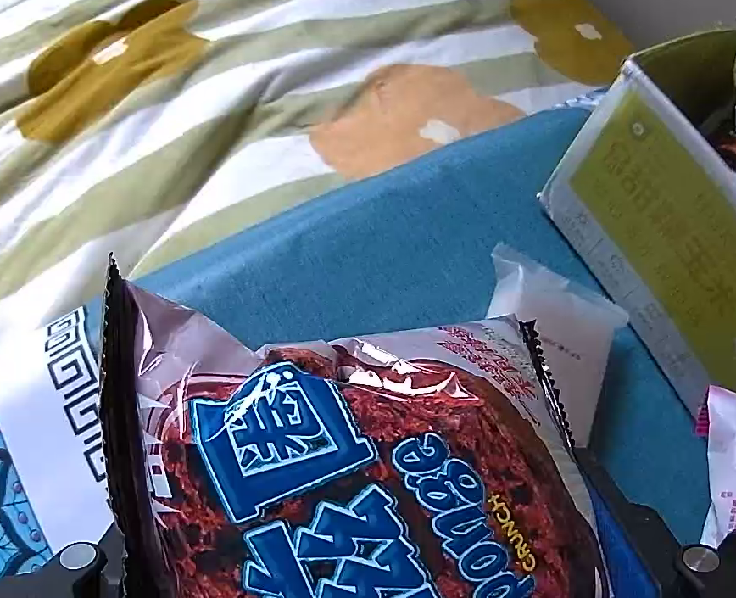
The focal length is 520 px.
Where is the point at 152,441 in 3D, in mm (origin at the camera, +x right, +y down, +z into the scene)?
(-40, 26, 87)

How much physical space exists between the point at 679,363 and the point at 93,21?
2.597 ft

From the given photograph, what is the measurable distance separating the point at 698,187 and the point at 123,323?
242 millimetres

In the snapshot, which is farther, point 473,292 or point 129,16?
point 129,16

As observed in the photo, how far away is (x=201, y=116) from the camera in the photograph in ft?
1.741

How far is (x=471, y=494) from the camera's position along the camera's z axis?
3.30 inches

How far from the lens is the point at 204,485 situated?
0.264 feet

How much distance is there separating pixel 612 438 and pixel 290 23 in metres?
0.650

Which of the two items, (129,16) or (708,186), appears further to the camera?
(129,16)

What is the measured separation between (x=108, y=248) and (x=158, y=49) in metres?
0.305

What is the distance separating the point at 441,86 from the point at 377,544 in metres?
0.669

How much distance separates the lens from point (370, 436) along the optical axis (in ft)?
0.287

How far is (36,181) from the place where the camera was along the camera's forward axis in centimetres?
49.1

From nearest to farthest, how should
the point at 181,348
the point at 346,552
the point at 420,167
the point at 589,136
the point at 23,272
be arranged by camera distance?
the point at 346,552 < the point at 181,348 < the point at 589,136 < the point at 420,167 < the point at 23,272

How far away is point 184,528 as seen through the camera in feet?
0.255

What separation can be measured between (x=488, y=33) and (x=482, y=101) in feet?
0.597

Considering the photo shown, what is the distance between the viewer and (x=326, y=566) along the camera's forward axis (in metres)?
0.073

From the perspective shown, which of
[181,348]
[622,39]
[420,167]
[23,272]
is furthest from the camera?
[622,39]

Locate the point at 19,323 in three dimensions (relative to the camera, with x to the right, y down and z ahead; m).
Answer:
(-0.327, 0.020, 0.411)

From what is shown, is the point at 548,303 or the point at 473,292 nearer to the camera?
the point at 548,303

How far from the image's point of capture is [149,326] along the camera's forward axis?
0.102 m

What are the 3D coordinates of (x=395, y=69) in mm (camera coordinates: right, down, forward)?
(34, -308, 656)

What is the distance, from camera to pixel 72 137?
1.693 ft
